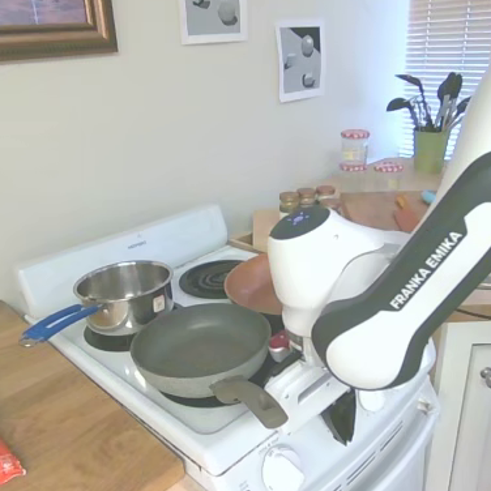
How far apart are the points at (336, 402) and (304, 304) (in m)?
0.18
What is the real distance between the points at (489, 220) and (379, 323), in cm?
12.0
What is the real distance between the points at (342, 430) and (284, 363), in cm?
16.7
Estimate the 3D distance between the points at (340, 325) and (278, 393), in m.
0.18
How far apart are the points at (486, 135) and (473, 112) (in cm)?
3.3
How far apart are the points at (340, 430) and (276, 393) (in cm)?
15.1
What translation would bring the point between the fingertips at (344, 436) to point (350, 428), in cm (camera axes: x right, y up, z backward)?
0.5, 1.7, 1.7
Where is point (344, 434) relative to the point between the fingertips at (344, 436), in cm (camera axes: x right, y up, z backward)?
-0.5, 1.2, 2.2
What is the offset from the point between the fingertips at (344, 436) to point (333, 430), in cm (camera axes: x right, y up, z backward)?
-1.8, 1.4, 1.5
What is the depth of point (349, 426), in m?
0.69
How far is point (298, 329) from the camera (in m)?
0.58
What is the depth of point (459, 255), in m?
0.38
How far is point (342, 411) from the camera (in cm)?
67.3
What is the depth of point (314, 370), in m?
0.60
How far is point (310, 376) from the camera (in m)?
0.60
